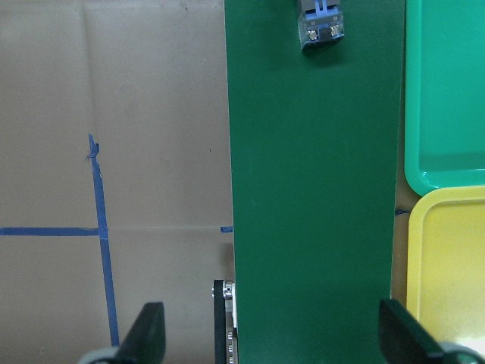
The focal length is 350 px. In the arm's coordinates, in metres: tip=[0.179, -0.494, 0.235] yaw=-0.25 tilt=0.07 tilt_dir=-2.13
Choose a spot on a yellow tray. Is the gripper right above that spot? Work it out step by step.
Yellow tray: at (447, 220)
Spot straight below the gripper: (261, 217)
Error right in the picture ~ 0.207 m
Error up in the picture ~ -0.022 m
Picture right, in the arm's axes = (cos(yaw), sin(yaw)) = (cos(-0.25), sin(-0.25)) = (0.969, -0.247)
Picture up, in the arm's axes = (-sin(yaw), cos(yaw)) = (0.247, 0.969)
Move = error right * picture right + error up * picture up = 0.207 * (0.969, -0.247) + (-0.022) * (0.247, 0.969) = (0.195, -0.072) m
Goal = tip + move = (0.179, -0.494) + (0.195, -0.072) = (0.374, -0.566) m
Length of the move = sqrt(0.195**2 + (-0.072)**2) = 0.208 m
Lined up (within 0.02 m)? 0.208 >= 0.02, so no
